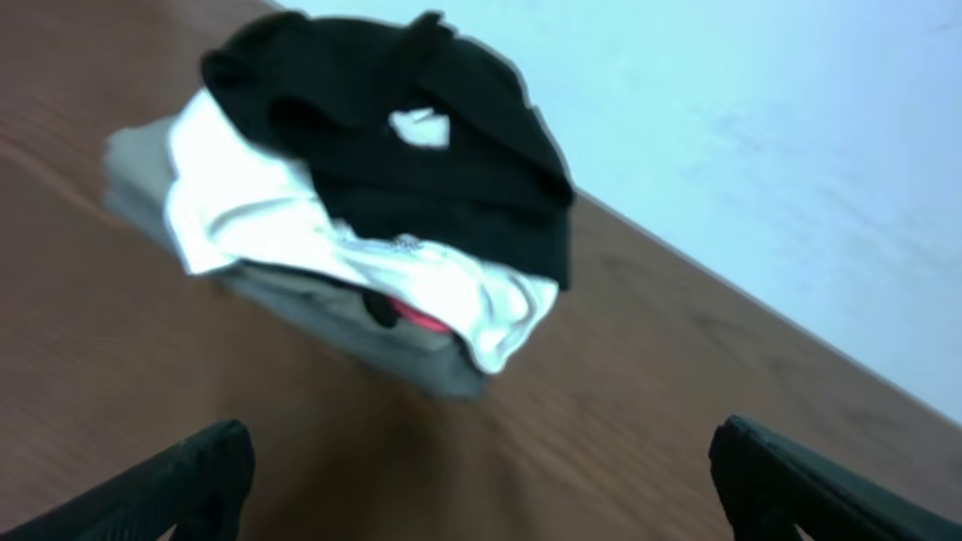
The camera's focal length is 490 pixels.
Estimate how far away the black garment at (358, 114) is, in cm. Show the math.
True span ≈ 19.0 cm
Edge pixels: (203, 74), (564, 167)
Span in the image = √((564 − 203)² + (167 − 74)²) = 373 px
Distance = focal length × true span ÷ span in the image = 490 × 19.0 ÷ 373 = 25.0 cm
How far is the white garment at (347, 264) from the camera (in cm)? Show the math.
True span ≈ 20.8 cm
Edge pixels: (175, 169), (510, 354)
Span in the image = √((510 − 175)² + (354 − 169)²) = 383 px
Distance = focal length × true span ÷ span in the image = 490 × 20.8 ÷ 383 = 26.6 cm
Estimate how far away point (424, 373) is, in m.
0.300
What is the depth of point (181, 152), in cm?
25.1
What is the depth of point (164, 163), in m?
0.289
